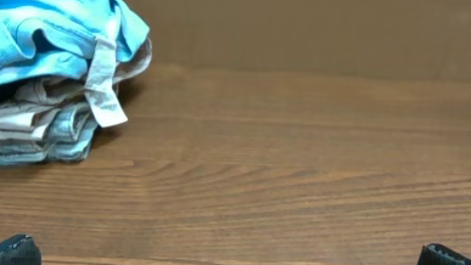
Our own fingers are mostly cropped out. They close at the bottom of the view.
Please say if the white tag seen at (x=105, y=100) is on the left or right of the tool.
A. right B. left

B

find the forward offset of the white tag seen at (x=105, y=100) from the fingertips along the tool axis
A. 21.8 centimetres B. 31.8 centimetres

B

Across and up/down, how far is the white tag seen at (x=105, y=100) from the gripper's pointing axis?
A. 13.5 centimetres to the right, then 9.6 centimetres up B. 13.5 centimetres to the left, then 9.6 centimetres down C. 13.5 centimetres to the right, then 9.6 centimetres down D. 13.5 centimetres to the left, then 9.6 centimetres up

B

